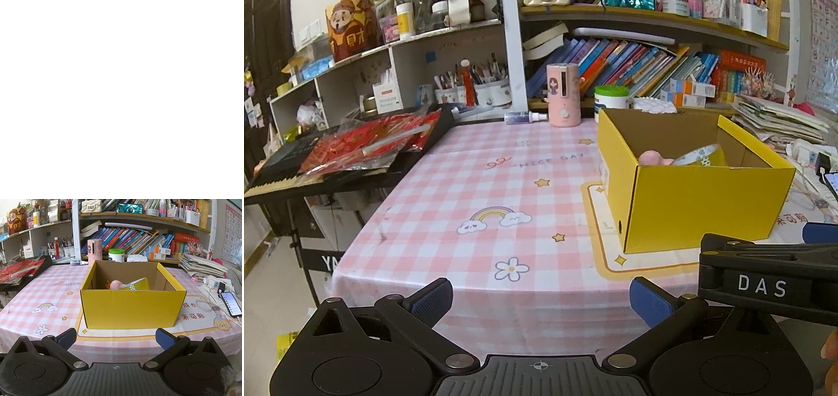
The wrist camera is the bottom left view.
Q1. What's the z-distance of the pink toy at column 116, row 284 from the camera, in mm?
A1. 407 millimeters or so.

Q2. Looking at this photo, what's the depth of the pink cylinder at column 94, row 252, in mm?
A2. Maybe 651 millimeters.

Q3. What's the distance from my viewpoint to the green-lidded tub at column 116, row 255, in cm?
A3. It's 65.7 centimeters away.

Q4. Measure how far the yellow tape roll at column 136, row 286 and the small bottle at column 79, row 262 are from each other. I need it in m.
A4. Just about 0.543 meters.

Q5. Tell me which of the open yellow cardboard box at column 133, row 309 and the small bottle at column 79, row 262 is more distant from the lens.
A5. The farther one is the small bottle.

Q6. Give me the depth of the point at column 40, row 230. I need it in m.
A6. The point at column 40, row 230 sits about 0.779 meters away.

